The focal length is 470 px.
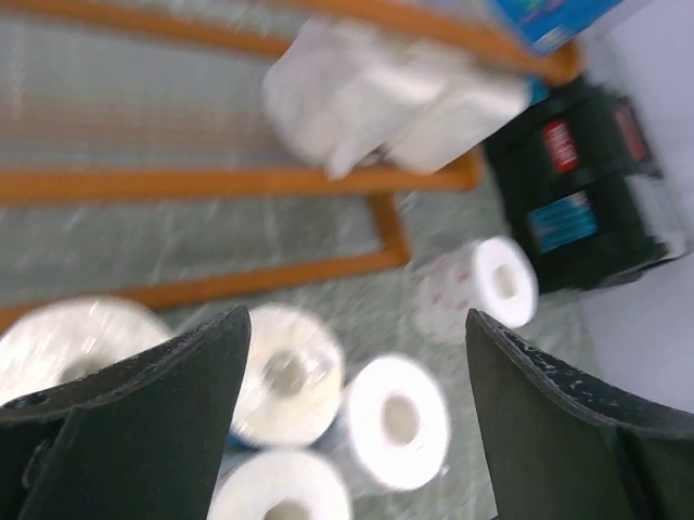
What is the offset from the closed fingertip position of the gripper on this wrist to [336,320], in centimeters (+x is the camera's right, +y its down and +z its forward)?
(-1.4, 5.0, 38.3)

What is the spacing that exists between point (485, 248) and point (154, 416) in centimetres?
49.2

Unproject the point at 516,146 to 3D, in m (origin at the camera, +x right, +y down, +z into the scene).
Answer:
(0.274, -0.183, 0.739)

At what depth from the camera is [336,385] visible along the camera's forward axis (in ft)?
1.263

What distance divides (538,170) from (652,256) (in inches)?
8.00

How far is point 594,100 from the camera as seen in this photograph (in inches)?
25.79

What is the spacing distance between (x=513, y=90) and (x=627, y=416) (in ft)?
1.257

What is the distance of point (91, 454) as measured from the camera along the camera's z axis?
2.72 inches

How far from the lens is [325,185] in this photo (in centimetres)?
37.3

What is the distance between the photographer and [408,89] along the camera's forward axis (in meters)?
0.316

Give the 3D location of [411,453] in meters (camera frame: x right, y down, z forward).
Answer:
(0.055, 0.163, 0.390)

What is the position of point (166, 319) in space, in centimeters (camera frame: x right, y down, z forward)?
(-16.2, 5.3, 43.1)

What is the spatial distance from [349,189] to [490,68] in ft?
0.494

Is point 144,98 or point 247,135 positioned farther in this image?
point 247,135

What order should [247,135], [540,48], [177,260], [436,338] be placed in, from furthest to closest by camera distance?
[436,338], [247,135], [177,260], [540,48]

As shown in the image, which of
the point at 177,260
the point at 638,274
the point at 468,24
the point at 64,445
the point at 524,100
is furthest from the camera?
the point at 638,274

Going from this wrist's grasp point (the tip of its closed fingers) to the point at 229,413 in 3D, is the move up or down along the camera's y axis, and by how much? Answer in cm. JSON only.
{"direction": "down", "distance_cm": 2.5}

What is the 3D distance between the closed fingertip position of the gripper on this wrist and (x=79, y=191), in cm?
20.6

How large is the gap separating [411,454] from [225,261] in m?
0.256

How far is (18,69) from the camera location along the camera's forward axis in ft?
1.412

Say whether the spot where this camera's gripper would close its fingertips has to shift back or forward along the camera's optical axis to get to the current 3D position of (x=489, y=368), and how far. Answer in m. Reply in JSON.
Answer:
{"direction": "back", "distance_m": 0.032}

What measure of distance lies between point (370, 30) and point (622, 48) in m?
0.720

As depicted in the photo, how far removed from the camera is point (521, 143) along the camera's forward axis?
28.69 inches

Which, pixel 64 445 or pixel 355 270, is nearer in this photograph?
pixel 64 445

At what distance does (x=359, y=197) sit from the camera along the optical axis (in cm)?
61.2

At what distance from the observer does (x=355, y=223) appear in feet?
1.949

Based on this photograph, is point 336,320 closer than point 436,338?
Yes
